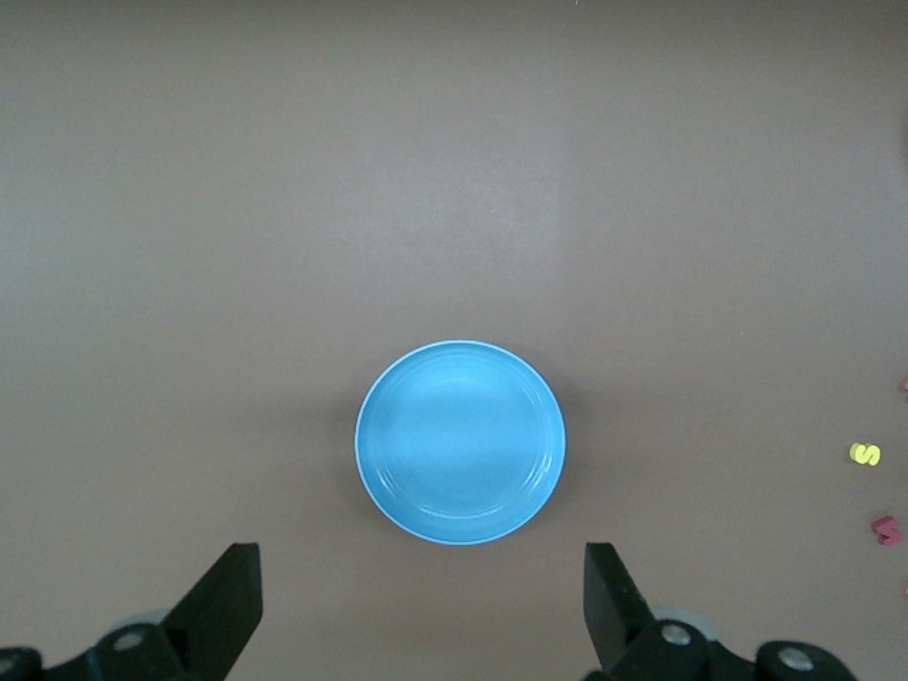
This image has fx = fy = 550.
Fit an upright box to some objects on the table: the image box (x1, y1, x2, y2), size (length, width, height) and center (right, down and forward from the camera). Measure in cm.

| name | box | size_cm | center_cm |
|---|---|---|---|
| blue plate | [356, 340, 566, 545] | [19.2, 19.1, 2.1] | [0.5, 9.7, 52.9] |

